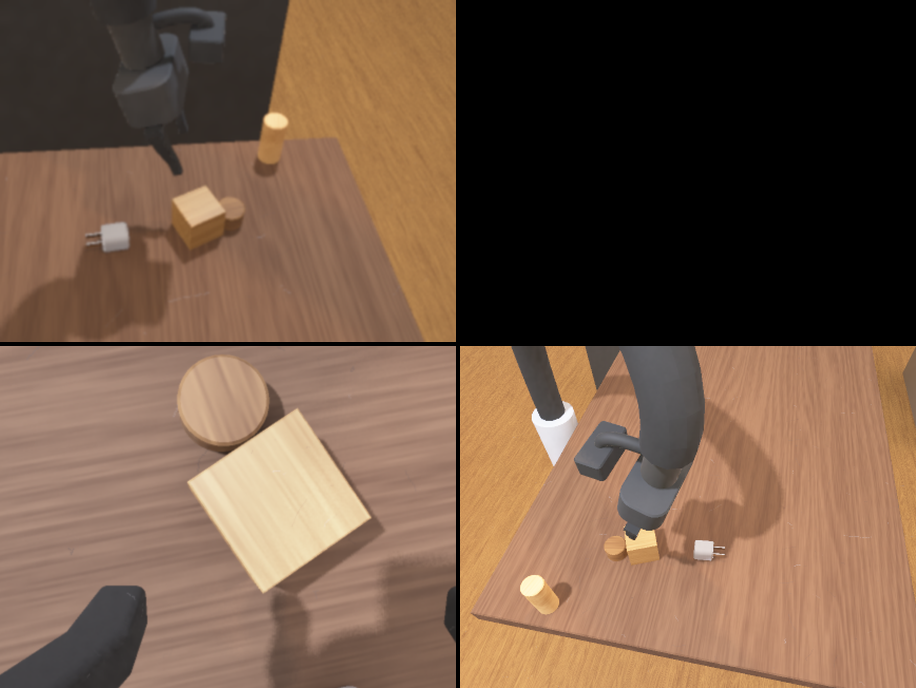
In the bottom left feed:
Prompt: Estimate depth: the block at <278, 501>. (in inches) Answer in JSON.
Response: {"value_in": 8}

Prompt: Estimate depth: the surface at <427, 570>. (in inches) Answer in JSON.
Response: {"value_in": 10}

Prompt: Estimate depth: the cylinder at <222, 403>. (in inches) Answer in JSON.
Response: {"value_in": 9}

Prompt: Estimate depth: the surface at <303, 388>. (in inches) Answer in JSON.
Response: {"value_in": 10}

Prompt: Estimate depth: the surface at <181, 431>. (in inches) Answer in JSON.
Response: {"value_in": 9}

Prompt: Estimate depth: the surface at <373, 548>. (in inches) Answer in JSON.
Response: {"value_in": 10}

